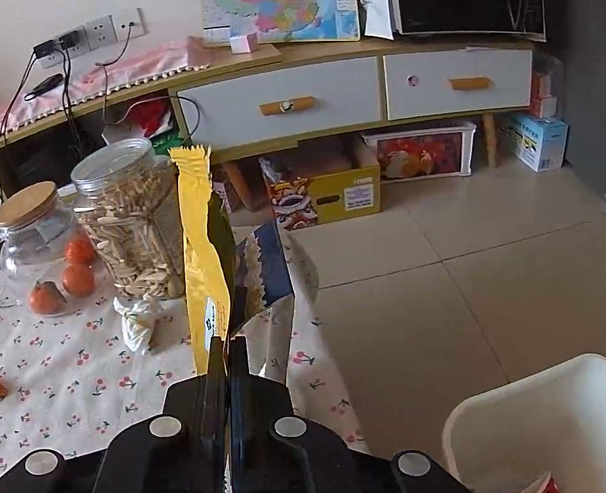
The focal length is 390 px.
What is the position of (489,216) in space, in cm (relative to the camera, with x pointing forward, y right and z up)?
(94.3, 48.9, 7.7)

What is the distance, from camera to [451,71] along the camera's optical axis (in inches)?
34.57

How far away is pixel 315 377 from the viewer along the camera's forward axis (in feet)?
1.018

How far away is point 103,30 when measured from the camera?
2.935 ft

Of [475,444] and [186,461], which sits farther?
[475,444]

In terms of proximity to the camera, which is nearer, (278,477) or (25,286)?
(278,477)

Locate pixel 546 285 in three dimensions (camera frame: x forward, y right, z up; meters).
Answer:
(0.744, 0.541, -0.080)

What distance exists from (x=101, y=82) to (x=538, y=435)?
1.051 metres

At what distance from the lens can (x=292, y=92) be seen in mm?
856

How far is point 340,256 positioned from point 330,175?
0.192m

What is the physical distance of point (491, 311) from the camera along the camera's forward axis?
718 millimetres

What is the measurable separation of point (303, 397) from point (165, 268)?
0.606 feet

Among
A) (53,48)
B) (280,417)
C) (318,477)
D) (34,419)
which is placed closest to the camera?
(318,477)

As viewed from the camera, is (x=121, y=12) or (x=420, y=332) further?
(x=121, y=12)

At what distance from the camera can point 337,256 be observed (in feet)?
2.922

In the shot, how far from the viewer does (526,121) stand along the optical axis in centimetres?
106.0

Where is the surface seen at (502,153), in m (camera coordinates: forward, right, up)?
(1.174, 0.681, 0.305)

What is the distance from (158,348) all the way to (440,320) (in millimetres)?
556

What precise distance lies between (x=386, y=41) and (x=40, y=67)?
0.977 metres

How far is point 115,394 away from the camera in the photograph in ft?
0.987

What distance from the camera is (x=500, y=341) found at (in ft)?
2.174

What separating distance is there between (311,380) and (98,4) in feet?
3.641

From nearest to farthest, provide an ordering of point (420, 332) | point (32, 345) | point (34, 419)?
point (34, 419) < point (32, 345) < point (420, 332)
